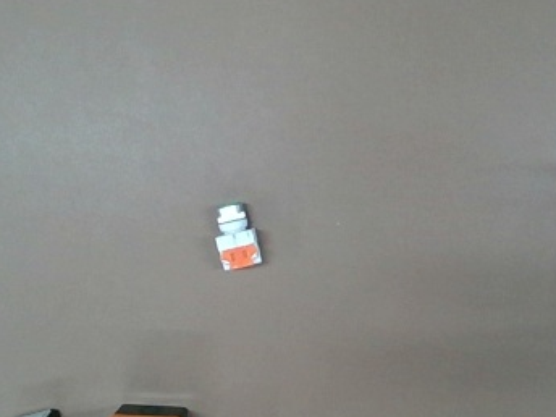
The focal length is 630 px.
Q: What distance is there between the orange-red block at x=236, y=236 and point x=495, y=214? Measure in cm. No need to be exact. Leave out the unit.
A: 26
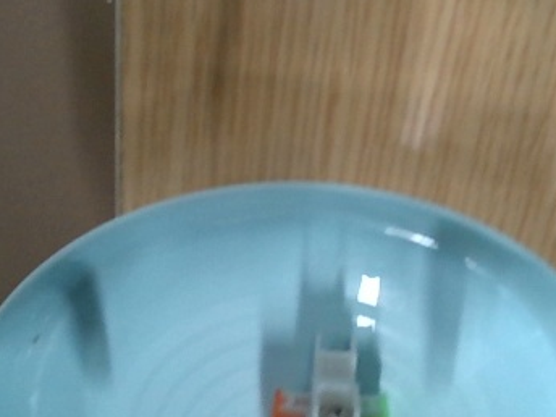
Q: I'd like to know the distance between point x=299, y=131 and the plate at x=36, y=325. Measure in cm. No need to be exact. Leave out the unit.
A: 8
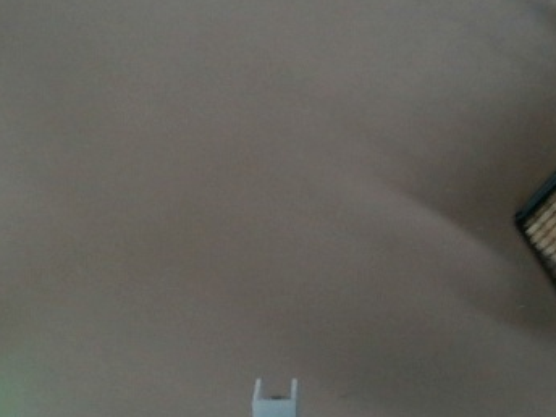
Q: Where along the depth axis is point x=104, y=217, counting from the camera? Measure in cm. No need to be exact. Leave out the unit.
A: 53
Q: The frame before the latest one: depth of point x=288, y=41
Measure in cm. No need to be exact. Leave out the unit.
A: 14
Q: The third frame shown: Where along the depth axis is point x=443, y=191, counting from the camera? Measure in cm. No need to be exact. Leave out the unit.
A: 49
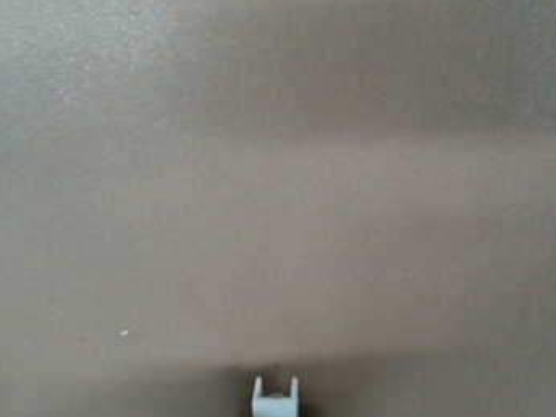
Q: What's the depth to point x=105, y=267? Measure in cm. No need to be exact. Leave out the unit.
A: 16
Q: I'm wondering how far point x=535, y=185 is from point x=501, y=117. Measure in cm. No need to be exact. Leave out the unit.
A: 2
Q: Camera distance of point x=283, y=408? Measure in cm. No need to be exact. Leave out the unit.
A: 14
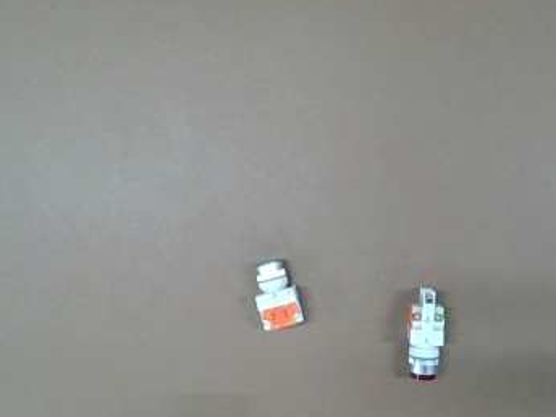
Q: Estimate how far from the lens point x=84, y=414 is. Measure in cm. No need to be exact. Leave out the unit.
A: 62
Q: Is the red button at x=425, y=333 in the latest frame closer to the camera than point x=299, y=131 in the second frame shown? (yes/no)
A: No.
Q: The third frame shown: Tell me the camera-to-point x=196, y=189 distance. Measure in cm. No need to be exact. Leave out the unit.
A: 51
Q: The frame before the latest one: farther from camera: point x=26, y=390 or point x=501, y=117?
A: point x=26, y=390
